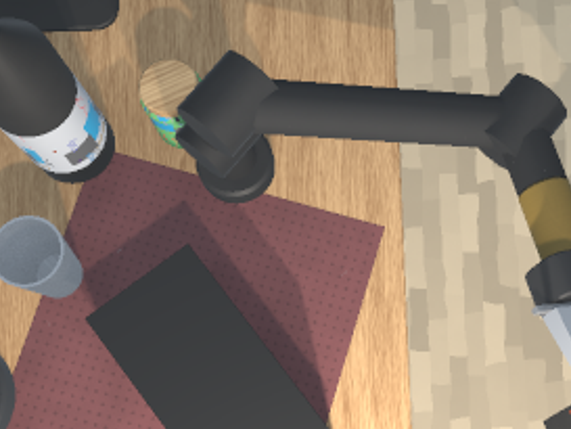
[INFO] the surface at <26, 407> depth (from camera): 1223 millimeters
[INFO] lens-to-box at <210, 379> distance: 1119 millimeters
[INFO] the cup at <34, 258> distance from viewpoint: 1241 millimeters
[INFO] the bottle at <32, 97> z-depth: 1059 millimeters
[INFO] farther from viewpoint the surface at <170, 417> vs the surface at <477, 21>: The surface at <477, 21>
